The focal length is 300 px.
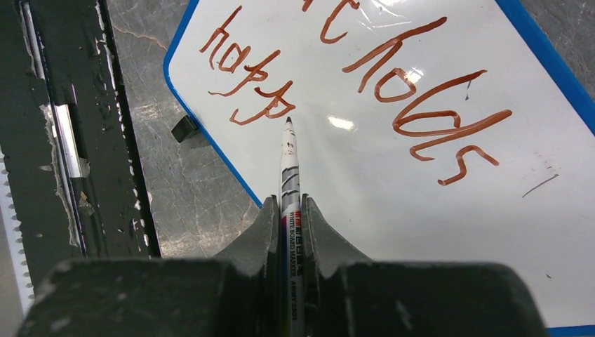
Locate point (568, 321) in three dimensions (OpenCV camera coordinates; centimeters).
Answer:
(14.6, 8.2, 16.2)

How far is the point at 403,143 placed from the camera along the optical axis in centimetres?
17.1

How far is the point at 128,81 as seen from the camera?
283mm

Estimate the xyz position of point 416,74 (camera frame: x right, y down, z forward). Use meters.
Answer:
(0.061, -0.048, 0.153)

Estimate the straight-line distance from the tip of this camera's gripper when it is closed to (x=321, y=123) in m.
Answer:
0.067

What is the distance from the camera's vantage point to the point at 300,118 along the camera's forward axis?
0.661 feet

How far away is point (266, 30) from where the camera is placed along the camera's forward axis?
0.187 meters

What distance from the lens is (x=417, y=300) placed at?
0.102 feet

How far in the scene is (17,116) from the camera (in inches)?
10.97

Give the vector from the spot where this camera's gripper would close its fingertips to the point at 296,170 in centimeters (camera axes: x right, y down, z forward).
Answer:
(0.2, -1.6, 0.1)

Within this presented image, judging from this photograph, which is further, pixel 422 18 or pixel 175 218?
pixel 175 218

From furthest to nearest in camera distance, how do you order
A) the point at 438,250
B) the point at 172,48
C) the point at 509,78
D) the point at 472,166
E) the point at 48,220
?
the point at 48,220, the point at 172,48, the point at 438,250, the point at 472,166, the point at 509,78

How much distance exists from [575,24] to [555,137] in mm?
244

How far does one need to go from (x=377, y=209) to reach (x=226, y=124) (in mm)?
132

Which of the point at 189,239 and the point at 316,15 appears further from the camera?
the point at 189,239

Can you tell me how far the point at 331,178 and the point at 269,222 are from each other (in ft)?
0.366

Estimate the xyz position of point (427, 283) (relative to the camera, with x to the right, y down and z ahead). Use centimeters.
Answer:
(1.4, 1.2, 3.2)

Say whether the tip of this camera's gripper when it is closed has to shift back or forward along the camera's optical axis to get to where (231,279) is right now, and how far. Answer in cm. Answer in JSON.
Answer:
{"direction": "back", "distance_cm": 11.5}

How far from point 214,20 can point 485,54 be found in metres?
0.164

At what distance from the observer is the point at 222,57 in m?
0.215

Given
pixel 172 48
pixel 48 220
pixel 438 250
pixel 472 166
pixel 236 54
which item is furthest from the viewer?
pixel 48 220

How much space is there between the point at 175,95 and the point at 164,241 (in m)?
0.135

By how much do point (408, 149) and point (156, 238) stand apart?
238 millimetres

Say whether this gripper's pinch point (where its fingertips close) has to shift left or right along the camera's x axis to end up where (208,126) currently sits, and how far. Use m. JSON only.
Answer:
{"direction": "left", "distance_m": 0.072}

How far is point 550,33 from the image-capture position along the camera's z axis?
0.285 m

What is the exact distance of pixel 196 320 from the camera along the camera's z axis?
3.0cm

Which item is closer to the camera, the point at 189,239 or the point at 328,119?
the point at 328,119
